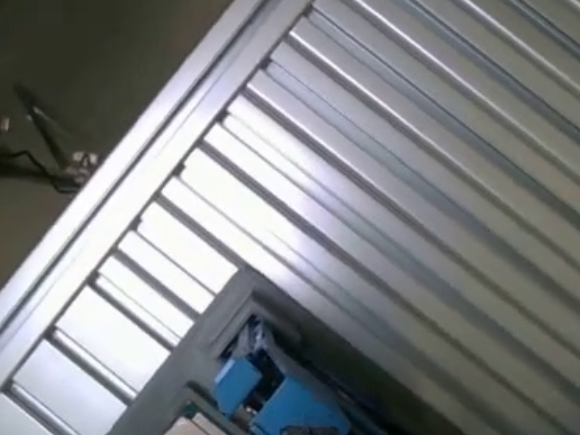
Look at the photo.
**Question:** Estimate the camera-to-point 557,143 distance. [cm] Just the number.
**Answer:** 36.3

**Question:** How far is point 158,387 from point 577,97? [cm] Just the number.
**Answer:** 29.4

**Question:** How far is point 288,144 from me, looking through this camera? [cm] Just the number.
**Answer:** 35.9

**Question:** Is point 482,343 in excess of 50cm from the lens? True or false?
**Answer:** False

